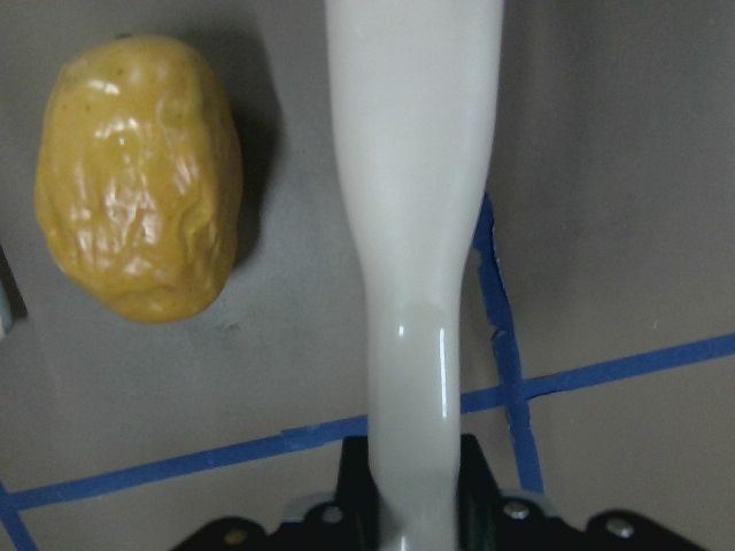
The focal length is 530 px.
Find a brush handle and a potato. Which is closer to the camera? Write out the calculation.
Brush handle: at (414, 230), depth ≈ 12.5 cm
Potato: at (139, 177), depth ≈ 15.4 cm
Compare the depths: 12.5 < 15.4
Answer: brush handle
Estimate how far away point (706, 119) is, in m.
0.196
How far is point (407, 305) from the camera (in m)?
0.128
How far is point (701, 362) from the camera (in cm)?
22.4
